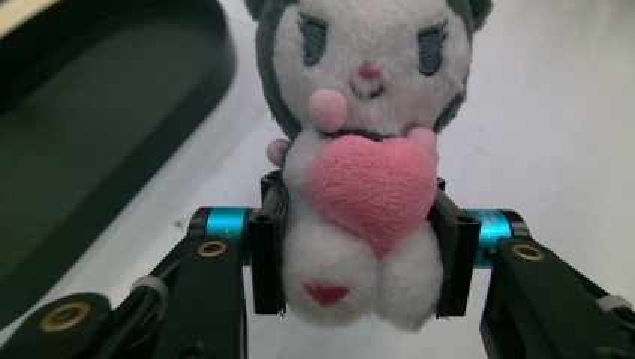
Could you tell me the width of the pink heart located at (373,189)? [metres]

0.02

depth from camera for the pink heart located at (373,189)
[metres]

0.06

